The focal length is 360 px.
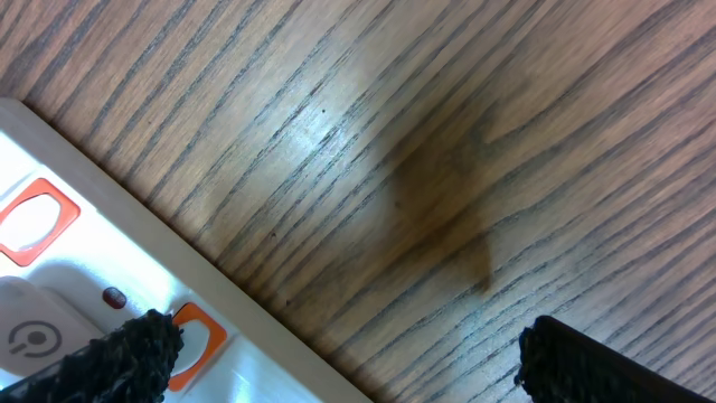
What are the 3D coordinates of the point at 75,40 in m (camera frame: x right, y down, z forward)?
(-0.089, -0.050, 0.114)

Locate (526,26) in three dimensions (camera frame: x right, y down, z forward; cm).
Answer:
(4.9, -4.9, 10.2)

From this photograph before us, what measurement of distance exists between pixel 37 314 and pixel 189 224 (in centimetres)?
4.6

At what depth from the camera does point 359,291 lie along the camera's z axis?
0.399 feet

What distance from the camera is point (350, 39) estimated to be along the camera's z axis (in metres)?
0.107

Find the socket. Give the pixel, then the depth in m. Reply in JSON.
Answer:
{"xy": [67, 279], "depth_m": 0.100}

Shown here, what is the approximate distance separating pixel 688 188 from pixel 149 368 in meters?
0.154

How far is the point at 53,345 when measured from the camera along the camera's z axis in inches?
3.21

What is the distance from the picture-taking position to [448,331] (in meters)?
0.121

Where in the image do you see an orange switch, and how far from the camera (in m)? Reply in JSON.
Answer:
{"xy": [197, 335], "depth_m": 0.104}

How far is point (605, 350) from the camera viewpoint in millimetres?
73

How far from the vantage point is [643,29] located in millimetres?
100

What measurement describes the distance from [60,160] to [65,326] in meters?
0.051

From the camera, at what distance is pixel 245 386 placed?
0.105 m

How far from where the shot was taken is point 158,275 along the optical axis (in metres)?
0.104
